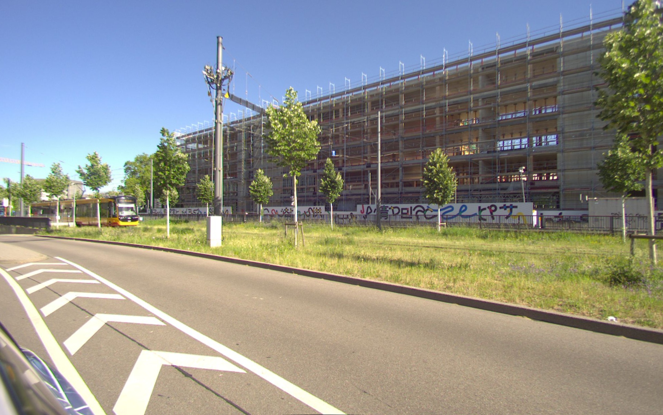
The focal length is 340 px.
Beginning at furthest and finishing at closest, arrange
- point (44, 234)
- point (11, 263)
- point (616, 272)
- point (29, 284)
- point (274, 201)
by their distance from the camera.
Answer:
point (274, 201) → point (44, 234) → point (11, 263) → point (616, 272) → point (29, 284)

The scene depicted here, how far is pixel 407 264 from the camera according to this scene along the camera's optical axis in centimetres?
969

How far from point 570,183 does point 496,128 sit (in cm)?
1022

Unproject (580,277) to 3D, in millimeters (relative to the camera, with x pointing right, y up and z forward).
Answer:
(5147, -1397, 6986)

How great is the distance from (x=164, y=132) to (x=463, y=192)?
113 feet

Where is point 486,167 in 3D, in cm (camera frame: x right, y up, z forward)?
(2051, 487, 4421)

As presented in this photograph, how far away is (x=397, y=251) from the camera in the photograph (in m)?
14.7

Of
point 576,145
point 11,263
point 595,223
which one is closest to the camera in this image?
point 11,263

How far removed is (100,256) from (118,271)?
14.1 feet

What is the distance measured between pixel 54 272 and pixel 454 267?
10.2 m

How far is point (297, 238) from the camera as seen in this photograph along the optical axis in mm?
12575

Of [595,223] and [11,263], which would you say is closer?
[11,263]

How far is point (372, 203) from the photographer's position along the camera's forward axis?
51.9m

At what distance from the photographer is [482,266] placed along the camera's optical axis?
9872 millimetres

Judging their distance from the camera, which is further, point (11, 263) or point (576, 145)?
point (576, 145)

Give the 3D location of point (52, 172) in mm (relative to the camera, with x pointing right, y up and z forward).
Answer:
(-25018, 3048, 31486)

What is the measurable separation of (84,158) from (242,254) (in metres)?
20.8

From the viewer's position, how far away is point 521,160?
43.0 metres

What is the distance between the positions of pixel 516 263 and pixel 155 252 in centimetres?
1245

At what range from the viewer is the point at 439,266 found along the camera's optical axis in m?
9.02

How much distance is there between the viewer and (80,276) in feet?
27.1

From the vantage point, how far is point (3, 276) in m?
8.46

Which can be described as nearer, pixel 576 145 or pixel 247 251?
pixel 247 251
